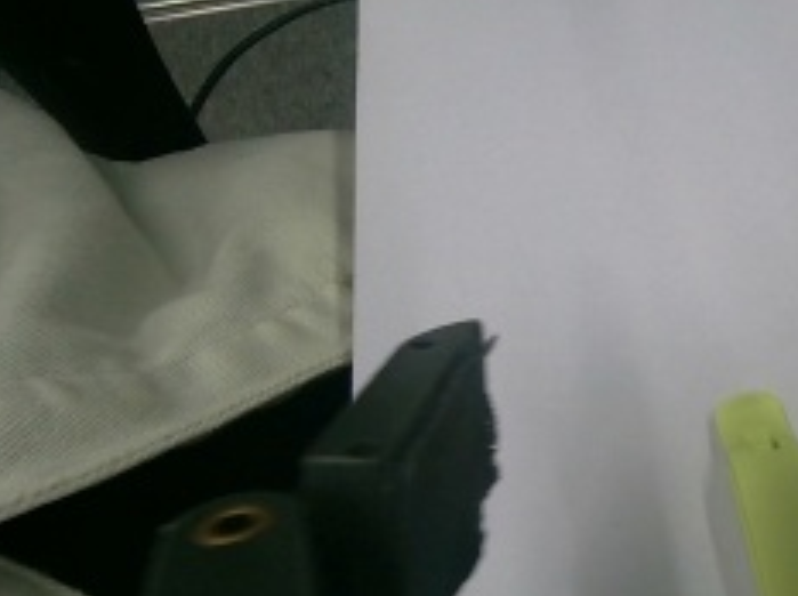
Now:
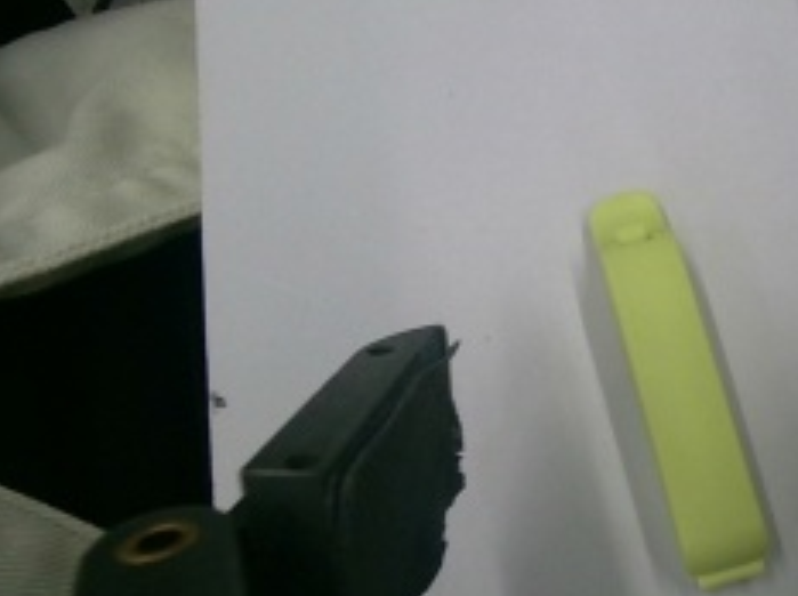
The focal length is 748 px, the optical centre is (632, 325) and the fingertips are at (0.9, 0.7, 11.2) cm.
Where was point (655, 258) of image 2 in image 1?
[781, 464]
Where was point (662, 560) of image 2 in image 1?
out of view
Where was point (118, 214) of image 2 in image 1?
[259, 359]
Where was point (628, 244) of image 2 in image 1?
[755, 447]
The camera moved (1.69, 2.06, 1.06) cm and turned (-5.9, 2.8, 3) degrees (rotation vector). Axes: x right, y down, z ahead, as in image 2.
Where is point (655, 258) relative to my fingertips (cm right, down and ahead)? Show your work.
Same point in image 1: (781, 464)
Lens distortion: small
Corrected for the turn = (781, 464) rotated by (5.9, -2.8, -3) degrees = (747, 378)
Shift in y = 378 − 258 = 120 px
Pixels from centre = 378 − 325 = 53 px
Depth = (focal length × move down − pixels from centre × move ahead) ÷ shift = (748 × 2.06 − 53 × 1.06) ÷ 120 = (1540.88 − 56.18) ÷ 120 = 1484.7 ÷ 120 = 12.4 cm
Right of the camera = (x − centre x) × depth ÷ focal length = (655 − 632) × 12.4 ÷ 748 = 0.4 cm
Down from the camera = (y − centre y) × depth ÷ focal length = (258 − 325) × 12.4 ÷ 748 = -1.1 cm
Offset = (right, down, depth) − fingertips = (0.4, -1.1, 12.4) − (0.9, 0.7, 11.2) = (-0.5, -1.8, 1.2) cm
Between the fingers? no
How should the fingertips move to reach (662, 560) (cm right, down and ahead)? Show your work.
Same point in image 1: out of view, so can't triangulate
Depth by eye ≈ 12.0 cm
Right of the camera = (x − centre x) × depth ÷ focal length = (662 − 632) × 12.0 ÷ 748 = 0.5 cm
Down from the camera = (y − centre y) × depth ÷ focal length = (560 − 325) × 12.0 ÷ 748 = 3.8 cm
Offset = (right, down, depth) − fingertips = (0.5, 3.8, 12.0) − (0.9, 0.7, 11.2) = (-0.4, 3.1, 0.8) cm
Between the fingers? no
